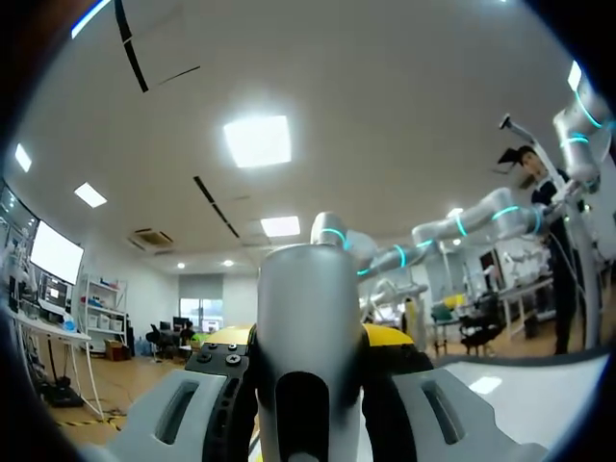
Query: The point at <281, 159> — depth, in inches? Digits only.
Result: 79.2
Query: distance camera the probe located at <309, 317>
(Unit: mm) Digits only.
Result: 75
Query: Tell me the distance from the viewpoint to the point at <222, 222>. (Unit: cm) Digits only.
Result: 312.0
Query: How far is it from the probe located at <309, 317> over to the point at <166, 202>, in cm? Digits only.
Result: 319.1
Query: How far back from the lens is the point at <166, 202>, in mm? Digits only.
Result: 2380
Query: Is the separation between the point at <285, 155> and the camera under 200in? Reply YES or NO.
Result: YES
